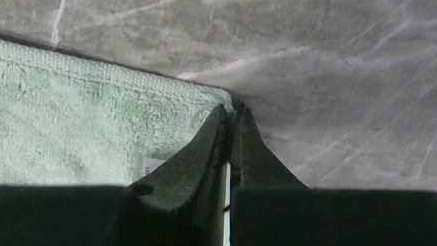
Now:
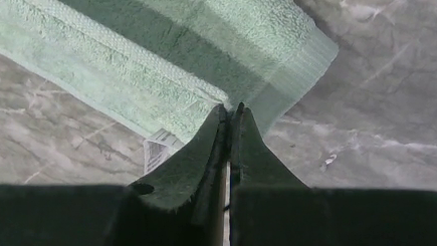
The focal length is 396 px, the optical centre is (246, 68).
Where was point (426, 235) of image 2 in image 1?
on the gripper
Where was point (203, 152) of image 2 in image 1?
on the gripper
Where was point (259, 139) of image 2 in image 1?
on the gripper
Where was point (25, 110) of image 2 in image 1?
out of view
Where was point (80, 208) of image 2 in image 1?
on the gripper
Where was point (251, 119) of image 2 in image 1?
on the gripper
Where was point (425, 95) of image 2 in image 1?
out of view
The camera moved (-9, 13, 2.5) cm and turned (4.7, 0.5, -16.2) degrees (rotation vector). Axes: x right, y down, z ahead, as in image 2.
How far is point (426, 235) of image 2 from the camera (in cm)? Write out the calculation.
In image 1: it moves with the camera, so can't triangulate
Depth ≈ 3.1 cm
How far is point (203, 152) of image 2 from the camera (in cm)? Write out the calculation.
In image 1: it moves with the camera, so can't triangulate
Depth ≈ 9.9 cm
